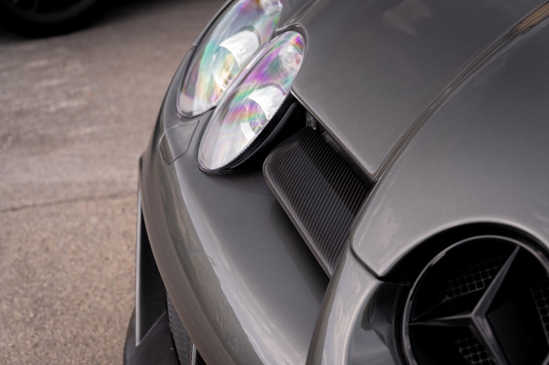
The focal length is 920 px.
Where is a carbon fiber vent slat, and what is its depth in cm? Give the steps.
Pixel: (315, 192)
Endpoints: (292, 135), (333, 271)
Span in pixels = √((333 − 292)² + (271 − 135)²) = 142 px
Actual span ≈ 18.8 cm
Distance = focal length × actual span / span in pixels = 920 × 18.8 / 142 = 121.8 cm
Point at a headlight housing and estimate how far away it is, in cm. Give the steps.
Pixel: (251, 104)
Endpoints: (207, 171), (298, 33)
Span in pixels = √((298 − 207)² + (171 − 33)²) = 165 px
Actual span ≈ 24.2 cm
Distance = focal length × actual span / span in pixels = 920 × 24.2 / 165 = 134.9 cm
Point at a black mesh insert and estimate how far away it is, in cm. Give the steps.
Pixel: (473, 276)
Endpoints: (446, 292), (504, 259)
Span in pixels = √((504 − 446)² + (292 − 259)²) = 67 px
Actual span ≈ 7.5 cm
Distance = focal length × actual span / span in pixels = 920 × 7.5 / 67 = 103.0 cm
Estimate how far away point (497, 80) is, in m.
1.095
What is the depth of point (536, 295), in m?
0.984
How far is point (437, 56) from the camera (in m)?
1.188
